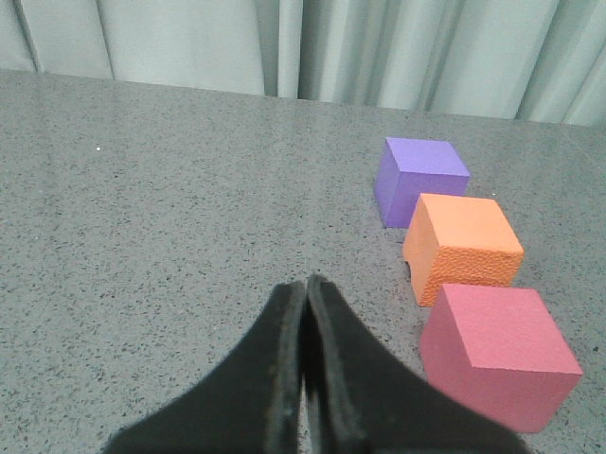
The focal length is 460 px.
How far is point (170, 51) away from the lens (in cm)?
59.6

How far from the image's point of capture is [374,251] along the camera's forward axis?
390 millimetres

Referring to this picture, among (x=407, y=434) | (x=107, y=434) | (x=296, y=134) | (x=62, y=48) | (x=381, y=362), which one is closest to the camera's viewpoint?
(x=407, y=434)

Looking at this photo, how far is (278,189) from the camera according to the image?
0.45m

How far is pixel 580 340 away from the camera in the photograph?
0.34 m

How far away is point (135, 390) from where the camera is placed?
0.27 meters

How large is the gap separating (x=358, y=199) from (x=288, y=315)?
0.36 meters

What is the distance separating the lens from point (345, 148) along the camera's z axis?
1.739 ft

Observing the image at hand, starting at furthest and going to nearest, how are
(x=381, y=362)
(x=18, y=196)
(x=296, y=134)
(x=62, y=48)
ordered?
(x=62, y=48), (x=296, y=134), (x=18, y=196), (x=381, y=362)

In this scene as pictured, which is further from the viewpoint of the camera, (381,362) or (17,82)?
(17,82)

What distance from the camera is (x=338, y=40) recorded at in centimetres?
60.0

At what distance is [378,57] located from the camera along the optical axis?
64.2 cm

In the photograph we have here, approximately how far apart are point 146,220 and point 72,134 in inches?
6.70

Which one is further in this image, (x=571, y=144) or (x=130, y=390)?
(x=571, y=144)

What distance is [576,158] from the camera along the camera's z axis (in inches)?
22.57

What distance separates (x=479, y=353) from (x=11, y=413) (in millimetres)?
250

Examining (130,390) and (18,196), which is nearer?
(130,390)

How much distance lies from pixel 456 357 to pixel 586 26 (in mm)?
517

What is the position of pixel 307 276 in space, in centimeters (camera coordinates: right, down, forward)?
(0.3, 5.6, 36.6)

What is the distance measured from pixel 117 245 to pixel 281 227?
13.2 cm

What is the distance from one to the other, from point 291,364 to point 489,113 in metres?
0.64

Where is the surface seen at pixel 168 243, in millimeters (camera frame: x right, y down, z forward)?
(-108, 30, 370)

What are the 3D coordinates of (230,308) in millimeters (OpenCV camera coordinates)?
(-51, 72, 323)
